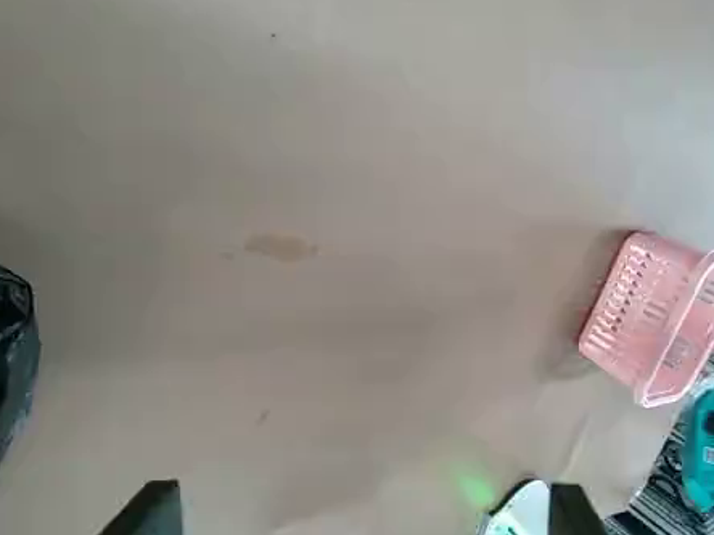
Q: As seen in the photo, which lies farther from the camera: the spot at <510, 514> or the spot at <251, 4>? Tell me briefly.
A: It would be the spot at <510, 514>.
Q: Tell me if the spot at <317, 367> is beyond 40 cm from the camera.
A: yes
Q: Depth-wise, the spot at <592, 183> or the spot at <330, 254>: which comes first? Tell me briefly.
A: The spot at <330, 254> is in front.
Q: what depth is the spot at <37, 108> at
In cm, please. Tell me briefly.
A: Maybe 44.1 cm.
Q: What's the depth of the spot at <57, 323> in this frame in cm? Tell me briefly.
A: Estimated at 51.2 cm.
